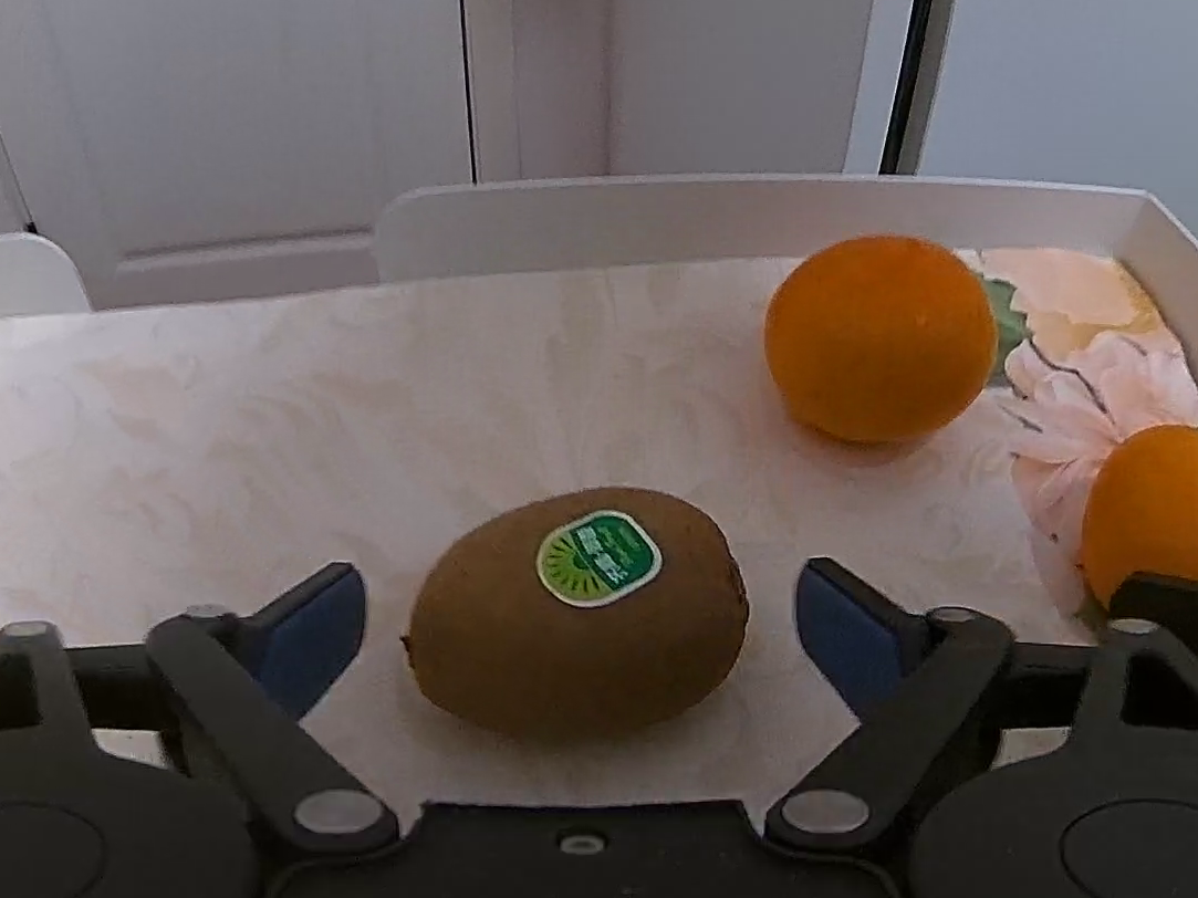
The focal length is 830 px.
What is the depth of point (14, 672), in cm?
7.7
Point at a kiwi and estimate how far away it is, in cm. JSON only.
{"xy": [541, 626], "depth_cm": 13.9}
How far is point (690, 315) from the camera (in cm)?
24.9
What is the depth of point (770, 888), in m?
0.05
